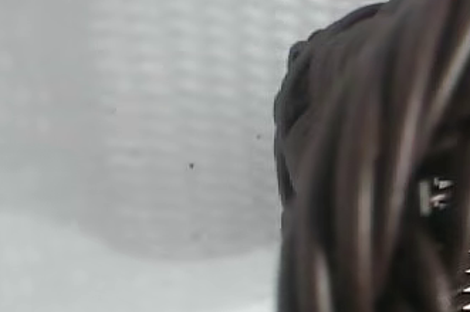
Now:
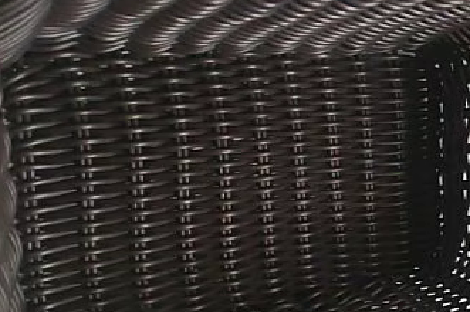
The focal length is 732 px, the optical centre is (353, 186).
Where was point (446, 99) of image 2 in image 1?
out of view
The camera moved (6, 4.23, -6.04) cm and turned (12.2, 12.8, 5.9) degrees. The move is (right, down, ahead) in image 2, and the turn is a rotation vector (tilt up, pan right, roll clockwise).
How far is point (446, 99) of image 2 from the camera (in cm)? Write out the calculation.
Match in image 1: out of view, so can't triangulate
Depth: about 39.9 cm
